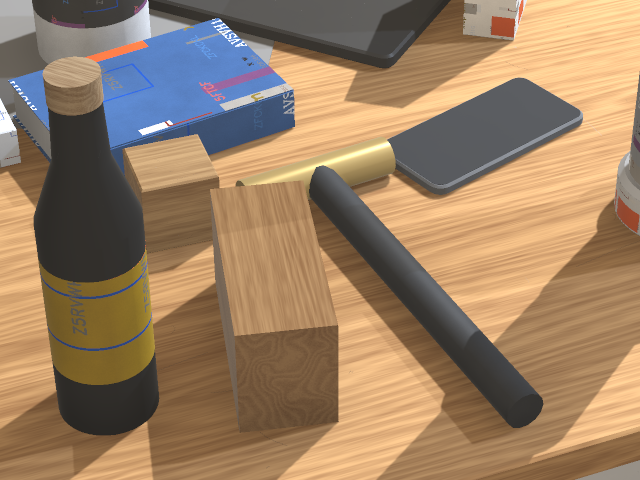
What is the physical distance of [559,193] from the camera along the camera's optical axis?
121.4 cm

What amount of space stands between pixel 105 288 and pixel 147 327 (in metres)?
0.051

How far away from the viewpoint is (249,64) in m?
1.288

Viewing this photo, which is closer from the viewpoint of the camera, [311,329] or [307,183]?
[311,329]

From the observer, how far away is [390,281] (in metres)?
1.116

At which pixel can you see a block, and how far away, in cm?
(274, 307), 100.4 cm

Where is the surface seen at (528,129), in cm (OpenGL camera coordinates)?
(14.9, 7.9, -126.2)

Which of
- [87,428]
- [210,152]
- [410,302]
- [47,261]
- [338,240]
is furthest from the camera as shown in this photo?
[210,152]

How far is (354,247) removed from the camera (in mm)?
1154

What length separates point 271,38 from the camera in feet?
4.504

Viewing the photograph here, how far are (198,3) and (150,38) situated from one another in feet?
0.305

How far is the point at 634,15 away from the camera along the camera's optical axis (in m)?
1.403

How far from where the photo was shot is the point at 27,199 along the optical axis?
121.5 cm

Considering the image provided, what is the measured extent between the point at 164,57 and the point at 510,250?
30.8 cm

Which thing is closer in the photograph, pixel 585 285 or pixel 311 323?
pixel 311 323

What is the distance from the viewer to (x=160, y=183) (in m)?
1.140

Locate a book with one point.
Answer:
[175, 92]

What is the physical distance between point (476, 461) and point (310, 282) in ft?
0.460

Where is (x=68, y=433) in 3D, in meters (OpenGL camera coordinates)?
(-0.147, -0.113, -1.032)
